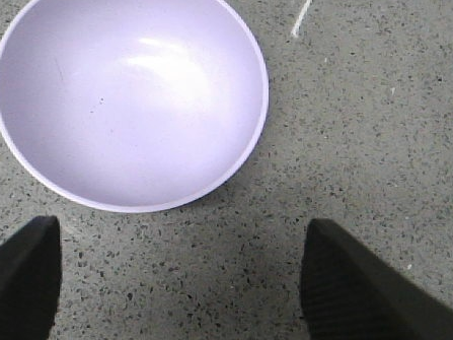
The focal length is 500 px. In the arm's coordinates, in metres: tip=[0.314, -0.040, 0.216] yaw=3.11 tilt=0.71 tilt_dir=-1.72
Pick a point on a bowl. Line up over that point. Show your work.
Bowl: pixel (129, 93)
Where the gripper would land: (148, 283)
Gap right in the image ≈ -0.015 m
Gap up in the image ≈ 0.106 m
Image right, in the arm's axes = (cos(yaw), sin(yaw)) = (cos(3.11), sin(3.11)) = (-1.000, 0.032)
Image up, in the arm's axes = (-sin(yaw), cos(yaw)) = (-0.032, -1.000)
Move = gap right · image right + gap up · image up = -0.015 · (-1.000, 0.032) + 0.106 · (-0.032, -1.000) = (0.012, -0.106) m
Target = tip + move = (0.314, -0.040) + (0.012, -0.106) = (0.326, -0.146) m
Length of the move = √(0.012² + (-0.106)²) = 0.107 m
Already lined up (within 0.02 m)? 0.107 ≥ 0.02, so no
